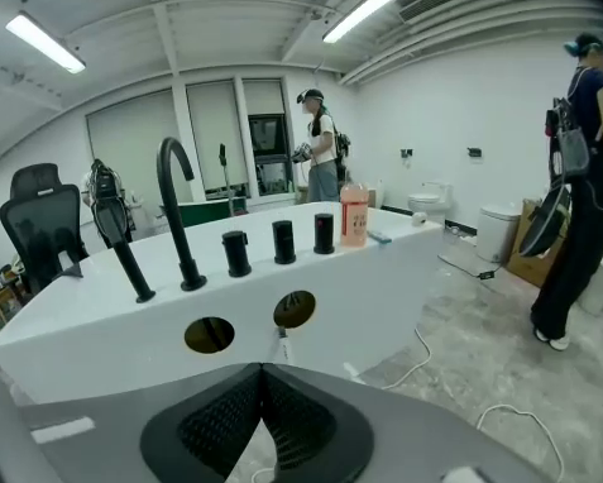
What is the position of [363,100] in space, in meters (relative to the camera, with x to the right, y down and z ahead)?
(1.206, -2.584, 3.185)

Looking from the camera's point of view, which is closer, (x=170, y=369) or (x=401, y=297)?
(x=170, y=369)

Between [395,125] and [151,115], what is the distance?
3789 mm

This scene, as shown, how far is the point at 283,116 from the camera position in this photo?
3083 mm

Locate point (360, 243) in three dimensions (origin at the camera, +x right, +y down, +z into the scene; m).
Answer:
(0.137, 0.003, 0.443)

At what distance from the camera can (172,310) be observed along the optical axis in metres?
0.280

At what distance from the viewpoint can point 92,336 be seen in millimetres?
208

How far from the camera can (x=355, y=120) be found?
3368 mm

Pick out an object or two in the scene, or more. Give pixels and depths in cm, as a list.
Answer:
- tub wall (111, 330): 22.8 cm
- handle (281, 340): 40.4 cm

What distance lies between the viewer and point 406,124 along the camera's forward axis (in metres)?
2.664

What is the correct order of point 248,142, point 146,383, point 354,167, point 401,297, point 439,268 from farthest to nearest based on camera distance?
point 354,167 > point 248,142 > point 439,268 > point 401,297 > point 146,383

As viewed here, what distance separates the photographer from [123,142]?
2.045 metres

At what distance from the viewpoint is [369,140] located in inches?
133.03

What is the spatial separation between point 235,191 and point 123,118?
222.9cm

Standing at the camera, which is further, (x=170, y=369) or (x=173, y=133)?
(x=173, y=133)

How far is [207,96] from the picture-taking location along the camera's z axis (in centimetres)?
248.1

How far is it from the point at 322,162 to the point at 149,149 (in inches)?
103.76

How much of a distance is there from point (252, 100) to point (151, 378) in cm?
368.0
